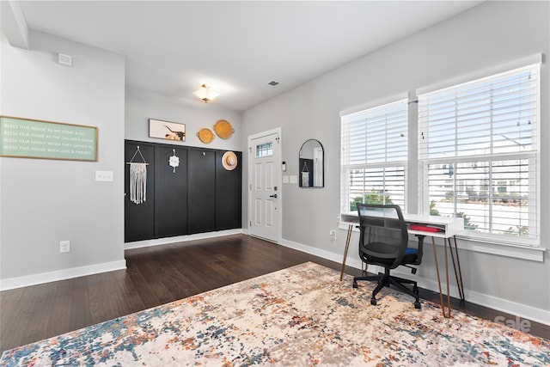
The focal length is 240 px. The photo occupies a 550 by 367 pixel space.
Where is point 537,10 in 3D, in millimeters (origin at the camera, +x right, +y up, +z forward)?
(2142, 1409, 1989)

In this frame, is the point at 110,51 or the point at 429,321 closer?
the point at 429,321

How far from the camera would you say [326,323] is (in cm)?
194

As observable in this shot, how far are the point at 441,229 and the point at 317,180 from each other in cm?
197

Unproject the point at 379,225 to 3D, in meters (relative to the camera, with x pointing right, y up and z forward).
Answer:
(1.01, -0.41, 2.37)

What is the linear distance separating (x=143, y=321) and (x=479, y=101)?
3545 millimetres

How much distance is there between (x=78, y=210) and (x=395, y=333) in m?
3.61

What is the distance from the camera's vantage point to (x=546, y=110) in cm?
194

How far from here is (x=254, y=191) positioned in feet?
17.4

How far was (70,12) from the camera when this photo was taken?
2486 mm

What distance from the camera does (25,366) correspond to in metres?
1.47

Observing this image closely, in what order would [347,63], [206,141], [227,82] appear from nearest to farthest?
[347,63]
[227,82]
[206,141]

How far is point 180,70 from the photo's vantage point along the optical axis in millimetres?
3684

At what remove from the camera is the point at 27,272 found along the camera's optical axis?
2707 millimetres

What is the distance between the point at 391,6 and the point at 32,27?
3847mm

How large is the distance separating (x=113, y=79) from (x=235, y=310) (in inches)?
128

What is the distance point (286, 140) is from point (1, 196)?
3763 millimetres

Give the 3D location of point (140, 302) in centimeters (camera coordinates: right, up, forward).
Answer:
(-127, -112, 231)

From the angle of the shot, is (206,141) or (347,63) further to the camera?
(206,141)

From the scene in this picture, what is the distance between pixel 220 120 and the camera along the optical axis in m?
5.37

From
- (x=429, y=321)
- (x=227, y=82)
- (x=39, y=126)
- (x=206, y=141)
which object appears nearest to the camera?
(x=429, y=321)

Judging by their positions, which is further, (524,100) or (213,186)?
(213,186)

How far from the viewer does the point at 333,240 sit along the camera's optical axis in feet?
11.8
